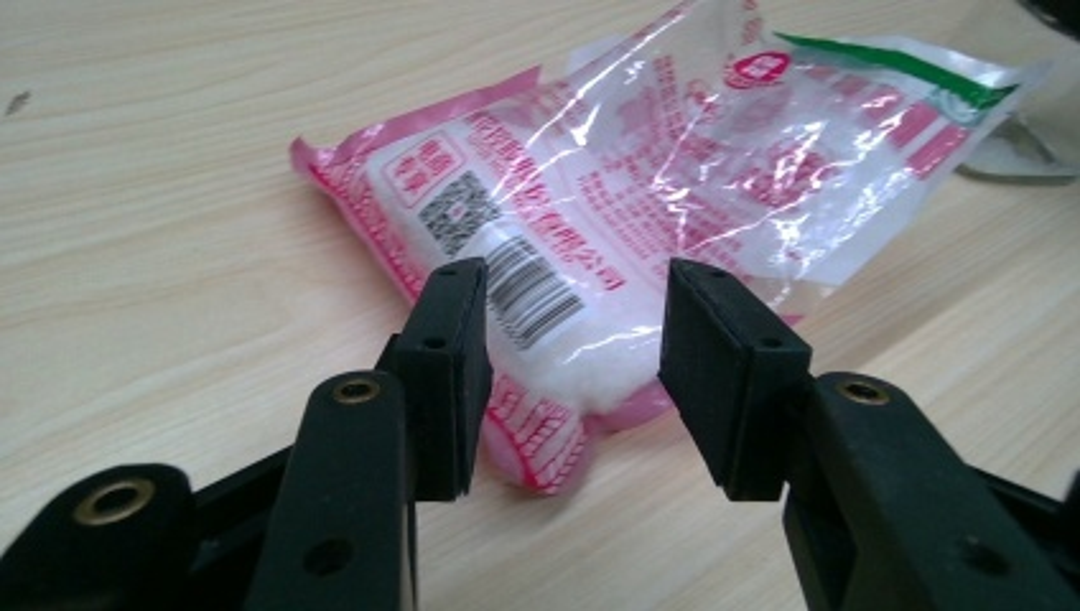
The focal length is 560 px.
> Panning a tight window horizontally from the packet seen at (745,148) toward the barcode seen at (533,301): is that a pan to the left or right?
left
> In image coordinates where y increases downward, which object has the smaller y value: the barcode or the packet seen at (745,148)?
the packet
> Between the packet seen at (745,148) and the barcode, which has the larger pixel column number, counting from the image's left edge: the packet seen at (745,148) or the barcode?
the packet
> Working up from the photo's lower edge, would the packet seen at (745,148) be met sooner than the barcode?
no
